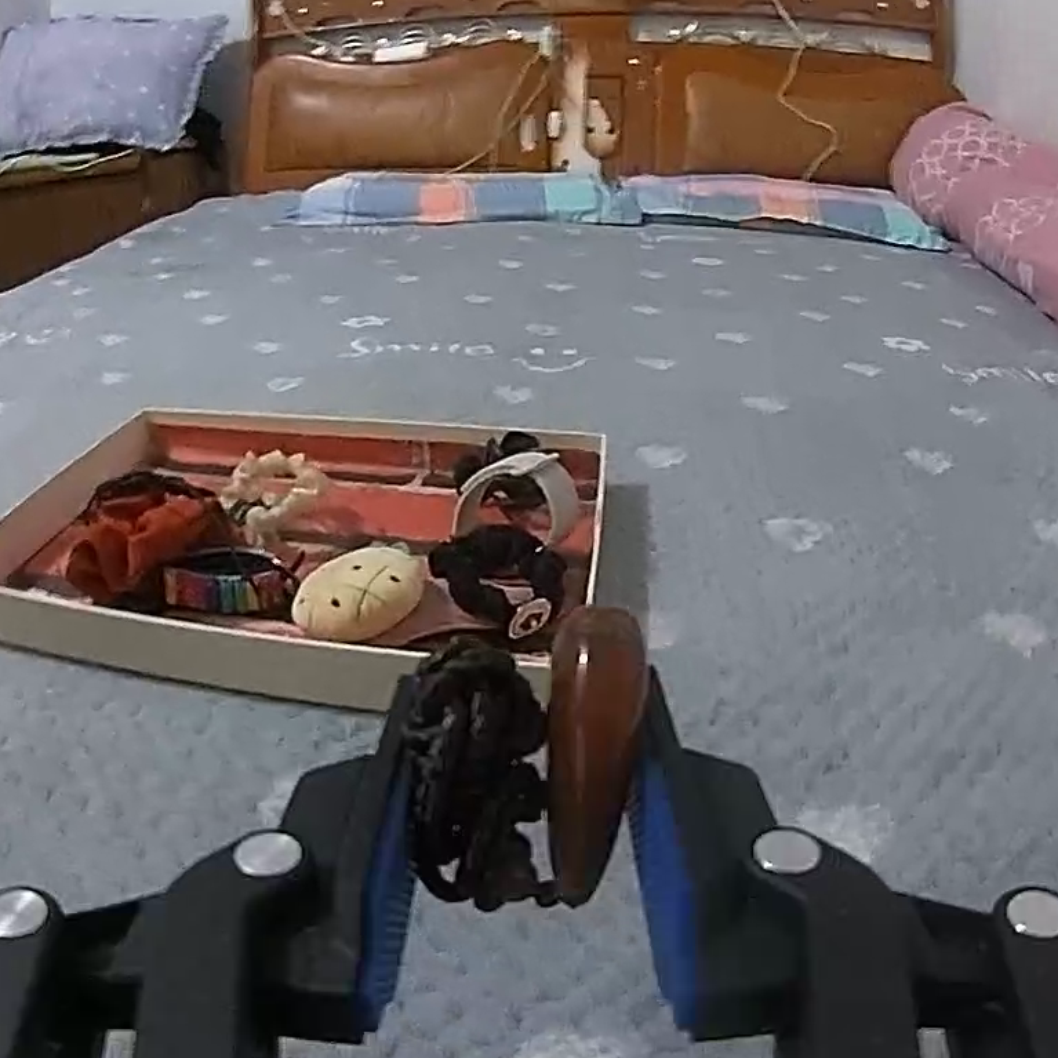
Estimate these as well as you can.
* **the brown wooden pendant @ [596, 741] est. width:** 0.011 m
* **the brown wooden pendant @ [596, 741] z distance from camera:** 0.096 m
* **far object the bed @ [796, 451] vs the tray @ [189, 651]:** The bed
